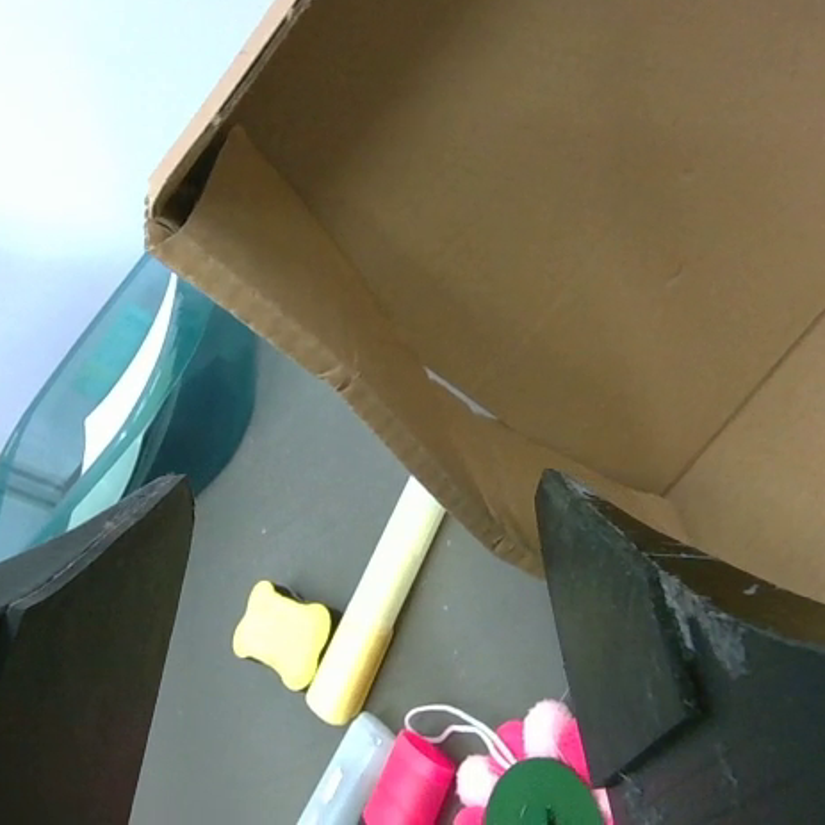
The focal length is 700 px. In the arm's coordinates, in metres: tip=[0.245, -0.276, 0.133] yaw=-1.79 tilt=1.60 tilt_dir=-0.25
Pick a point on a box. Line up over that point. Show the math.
Box: at (583, 223)
Where the gripper would land: (647, 648)
Offset right in the image ~ 0.054 m (measured parallel to the ground, though from here the point appears left of the landing spot)
Offset up in the image ~ 0.075 m
Image right, in the arm's axes = (cos(yaw), sin(yaw)) = (cos(-1.79), sin(-1.79)) = (-0.217, -0.976)
Image up, in the arm's axes = (-sin(yaw), cos(yaw)) = (0.976, -0.217)
Move = offset right * image right + offset up * image up = 0.054 * (-0.217, -0.976) + 0.075 * (0.976, -0.217) = (0.061, -0.069) m
Target = tip + move = (0.245, -0.276) + (0.061, -0.069) = (0.306, -0.345) m
Distance to move = sqrt(0.061**2 + (-0.069)**2) = 0.092 m
Lined up before moving (within 0.02 m)? 0.092 >= 0.02, so no
